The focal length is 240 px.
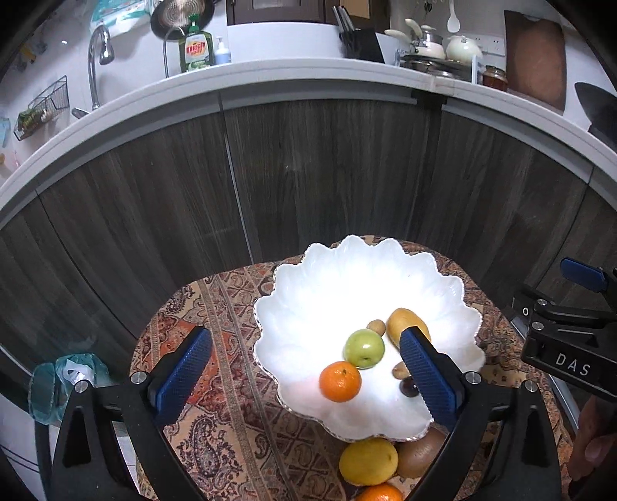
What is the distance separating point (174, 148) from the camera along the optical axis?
0.303 meters

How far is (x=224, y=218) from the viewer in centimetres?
42.2

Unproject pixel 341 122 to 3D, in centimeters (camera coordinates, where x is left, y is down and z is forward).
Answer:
(-6.6, -25.6, 37.9)

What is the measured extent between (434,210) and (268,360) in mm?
514

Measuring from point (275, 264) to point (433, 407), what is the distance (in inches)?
14.28

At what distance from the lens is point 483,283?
1.371 ft

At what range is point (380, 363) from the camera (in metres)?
0.270

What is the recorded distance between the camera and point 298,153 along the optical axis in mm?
394

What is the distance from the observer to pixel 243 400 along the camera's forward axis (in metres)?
0.246

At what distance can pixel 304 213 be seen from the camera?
0.483m

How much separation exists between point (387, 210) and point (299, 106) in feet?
1.123

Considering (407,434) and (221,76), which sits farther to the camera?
(221,76)

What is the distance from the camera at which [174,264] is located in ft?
1.438

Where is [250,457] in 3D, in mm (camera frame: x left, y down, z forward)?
(61, 217, 192)

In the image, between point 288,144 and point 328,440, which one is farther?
point 288,144

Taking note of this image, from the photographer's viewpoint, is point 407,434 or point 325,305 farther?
point 325,305

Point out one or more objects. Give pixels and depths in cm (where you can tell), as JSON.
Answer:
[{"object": "yellow mango", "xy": [402, 325]}, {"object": "green apple", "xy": [364, 348], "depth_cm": 24.8}, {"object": "bluish plastic bag", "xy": [58, 381]}, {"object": "white scalloped bowl", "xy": [358, 269], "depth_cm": 35.5}, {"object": "kiwi", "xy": [420, 453]}, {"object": "kitchen counter", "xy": [269, 73], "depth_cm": 26.7}]

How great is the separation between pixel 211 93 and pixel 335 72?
0.200m
